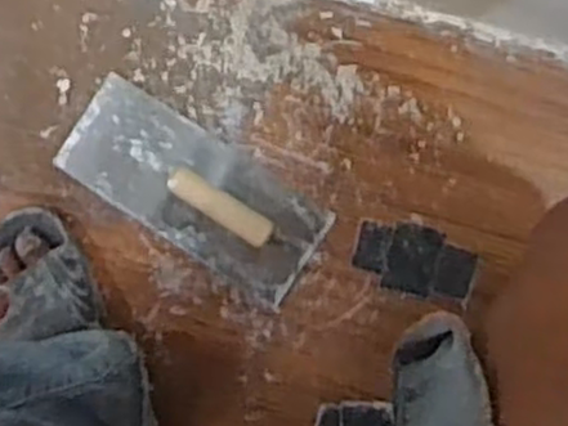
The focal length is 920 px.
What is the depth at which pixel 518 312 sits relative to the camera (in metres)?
0.649

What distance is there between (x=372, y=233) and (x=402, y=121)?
0.369 feet

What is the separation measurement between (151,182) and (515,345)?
409mm

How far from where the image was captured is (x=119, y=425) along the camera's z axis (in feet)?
2.616

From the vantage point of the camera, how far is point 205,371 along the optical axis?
2.971 feet

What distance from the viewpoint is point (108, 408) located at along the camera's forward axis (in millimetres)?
783

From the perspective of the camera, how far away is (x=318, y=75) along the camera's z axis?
2.957 ft

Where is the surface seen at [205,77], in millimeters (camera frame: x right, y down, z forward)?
(-79, -135, 905)

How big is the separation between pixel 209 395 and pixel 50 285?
0.192 meters

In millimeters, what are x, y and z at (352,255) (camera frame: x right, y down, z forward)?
(64, 41, 905)

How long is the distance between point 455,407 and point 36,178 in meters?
0.494

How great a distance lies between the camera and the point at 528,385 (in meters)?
0.615

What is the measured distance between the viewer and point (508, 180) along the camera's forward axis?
0.898 m

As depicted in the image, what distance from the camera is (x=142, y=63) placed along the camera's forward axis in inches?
35.65

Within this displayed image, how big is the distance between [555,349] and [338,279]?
0.313 m

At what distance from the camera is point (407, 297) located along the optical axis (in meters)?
0.907

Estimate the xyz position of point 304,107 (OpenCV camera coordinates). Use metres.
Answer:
(0.018, -0.104, 0.902)

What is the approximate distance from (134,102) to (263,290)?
0.740 ft
